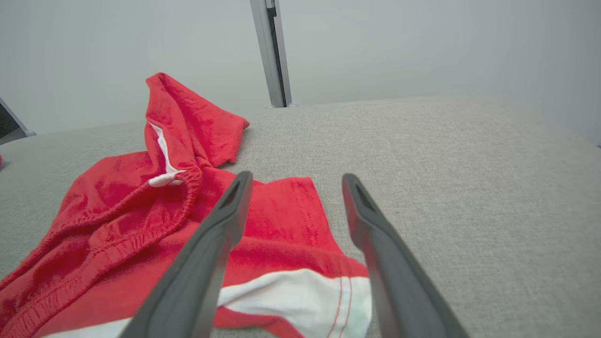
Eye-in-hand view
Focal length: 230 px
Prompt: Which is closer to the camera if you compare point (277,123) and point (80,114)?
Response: Point (277,123).

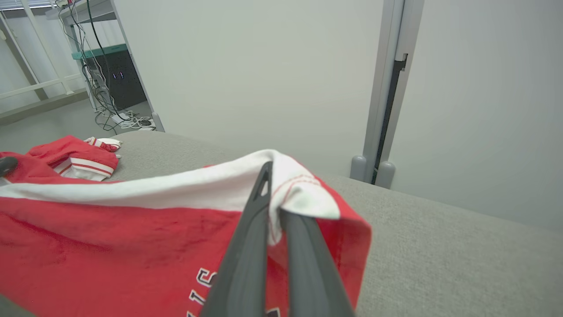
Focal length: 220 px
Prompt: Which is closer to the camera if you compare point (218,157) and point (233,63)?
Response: Point (218,157).

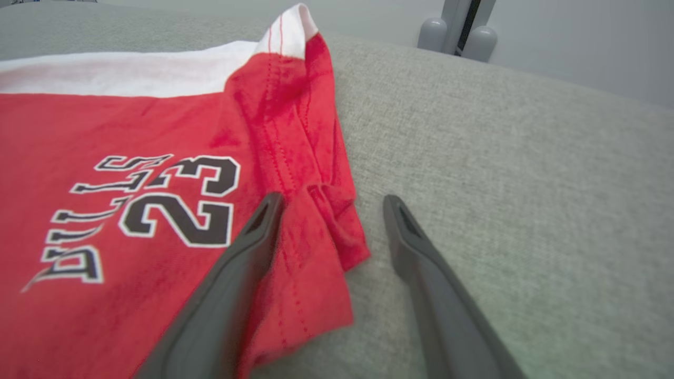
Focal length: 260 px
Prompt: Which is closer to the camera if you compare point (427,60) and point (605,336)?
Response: Point (605,336).

